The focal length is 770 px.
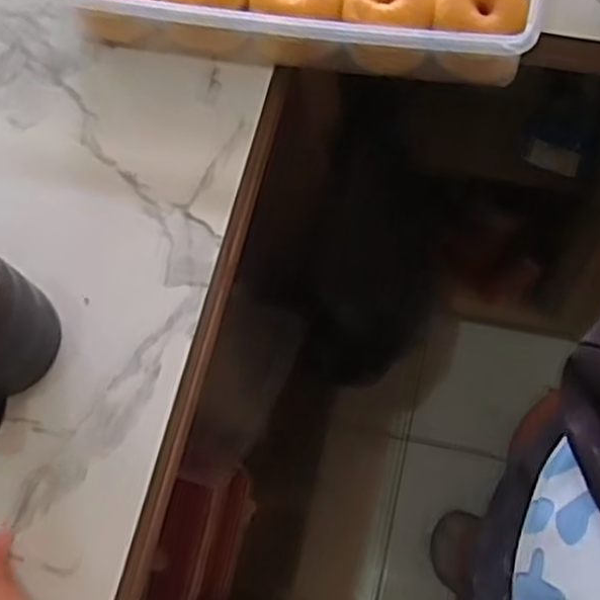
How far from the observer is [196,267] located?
547mm

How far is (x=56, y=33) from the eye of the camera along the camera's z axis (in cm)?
62.2

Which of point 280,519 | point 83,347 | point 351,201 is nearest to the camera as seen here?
point 83,347

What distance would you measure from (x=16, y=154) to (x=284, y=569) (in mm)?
820

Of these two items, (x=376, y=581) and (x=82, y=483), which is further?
(x=376, y=581)

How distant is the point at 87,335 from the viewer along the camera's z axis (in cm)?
54.3

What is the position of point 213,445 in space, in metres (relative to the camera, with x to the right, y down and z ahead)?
(-0.095, 0.165, 0.903)

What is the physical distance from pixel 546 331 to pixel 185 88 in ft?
2.831

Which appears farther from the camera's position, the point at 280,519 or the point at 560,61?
the point at 280,519

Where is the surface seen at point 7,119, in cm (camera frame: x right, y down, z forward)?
(-21.6, -13.5, 60.2)

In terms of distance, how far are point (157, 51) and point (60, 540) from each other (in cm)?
35.5

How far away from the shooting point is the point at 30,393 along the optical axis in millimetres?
536

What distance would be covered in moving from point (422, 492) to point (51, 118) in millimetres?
912

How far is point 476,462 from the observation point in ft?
4.187

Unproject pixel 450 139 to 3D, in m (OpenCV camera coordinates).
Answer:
(0.186, -0.198, 0.930)

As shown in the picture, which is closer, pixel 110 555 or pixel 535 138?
pixel 110 555

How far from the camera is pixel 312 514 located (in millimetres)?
1234

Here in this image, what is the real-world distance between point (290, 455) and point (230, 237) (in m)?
0.708

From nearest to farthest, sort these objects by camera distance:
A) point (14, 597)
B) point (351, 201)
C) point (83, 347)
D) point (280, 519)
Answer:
point (14, 597) → point (83, 347) → point (351, 201) → point (280, 519)

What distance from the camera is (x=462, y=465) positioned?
128.1cm

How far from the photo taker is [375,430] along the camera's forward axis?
4.165ft

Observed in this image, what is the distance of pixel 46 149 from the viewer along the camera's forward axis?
1.931 ft

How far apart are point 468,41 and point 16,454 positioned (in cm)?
39.8
